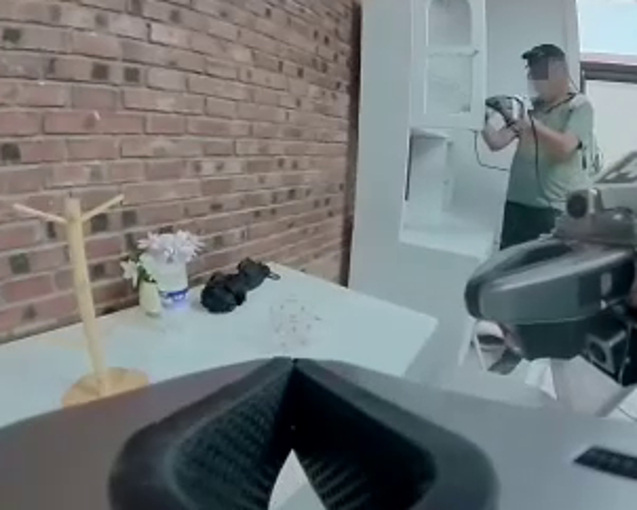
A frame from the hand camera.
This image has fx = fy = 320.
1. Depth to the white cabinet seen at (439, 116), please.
Approx. 1221 mm.
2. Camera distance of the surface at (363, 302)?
Approx. 891 mm.
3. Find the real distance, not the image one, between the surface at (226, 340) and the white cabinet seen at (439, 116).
Approx. 1175 mm.
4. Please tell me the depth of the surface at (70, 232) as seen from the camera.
Approx. 354 mm.
